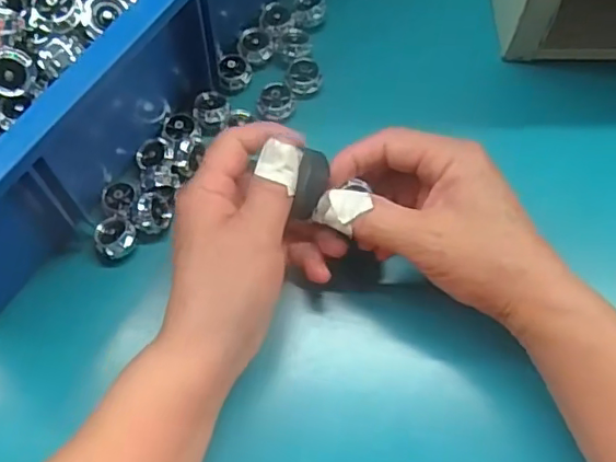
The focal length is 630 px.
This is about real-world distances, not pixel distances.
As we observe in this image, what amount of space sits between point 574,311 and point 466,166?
83mm

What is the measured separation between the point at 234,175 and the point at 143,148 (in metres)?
0.088

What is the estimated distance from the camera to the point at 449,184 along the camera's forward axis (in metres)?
0.315

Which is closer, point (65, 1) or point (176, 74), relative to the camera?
point (65, 1)

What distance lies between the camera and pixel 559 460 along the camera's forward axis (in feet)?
1.047

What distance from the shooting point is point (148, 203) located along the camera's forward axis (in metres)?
0.368

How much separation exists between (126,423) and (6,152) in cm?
13.2

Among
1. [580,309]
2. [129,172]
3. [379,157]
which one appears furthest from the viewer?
[129,172]

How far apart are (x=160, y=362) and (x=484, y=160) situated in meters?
0.181

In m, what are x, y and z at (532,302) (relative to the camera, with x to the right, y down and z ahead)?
(0.103, 0.033, 0.299)

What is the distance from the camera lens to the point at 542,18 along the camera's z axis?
1.323 ft

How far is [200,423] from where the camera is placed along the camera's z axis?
29.5 cm

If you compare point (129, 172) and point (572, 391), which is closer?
point (572, 391)

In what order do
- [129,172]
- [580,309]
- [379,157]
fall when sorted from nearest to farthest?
[580,309]
[379,157]
[129,172]

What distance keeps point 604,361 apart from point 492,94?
27.3 centimetres

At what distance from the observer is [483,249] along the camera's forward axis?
0.981 ft

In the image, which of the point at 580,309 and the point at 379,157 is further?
the point at 379,157

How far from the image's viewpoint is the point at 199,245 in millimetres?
294

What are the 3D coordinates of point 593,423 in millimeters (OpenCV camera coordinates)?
(129, 87, 293)

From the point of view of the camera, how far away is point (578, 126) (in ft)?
1.581

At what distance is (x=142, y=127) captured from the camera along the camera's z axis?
1.322 ft

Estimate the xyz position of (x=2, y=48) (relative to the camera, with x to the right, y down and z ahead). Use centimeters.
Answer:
(-15.5, -9.2, 31.2)

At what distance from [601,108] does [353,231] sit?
0.264 meters
